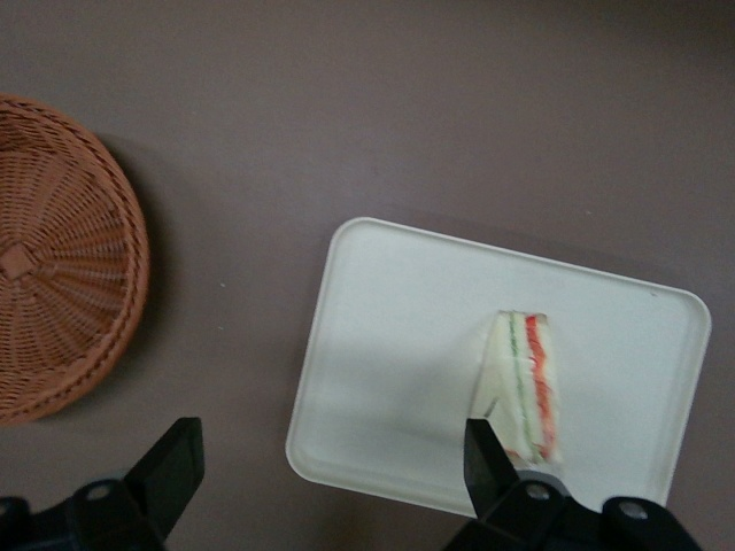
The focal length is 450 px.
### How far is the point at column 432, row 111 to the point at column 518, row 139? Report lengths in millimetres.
90 millimetres.

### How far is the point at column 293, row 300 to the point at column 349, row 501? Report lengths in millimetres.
213 millimetres.

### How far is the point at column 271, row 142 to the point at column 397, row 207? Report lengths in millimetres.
141 millimetres.

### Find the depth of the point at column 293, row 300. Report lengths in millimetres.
447 millimetres.

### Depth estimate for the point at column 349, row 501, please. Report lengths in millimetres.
452 millimetres.

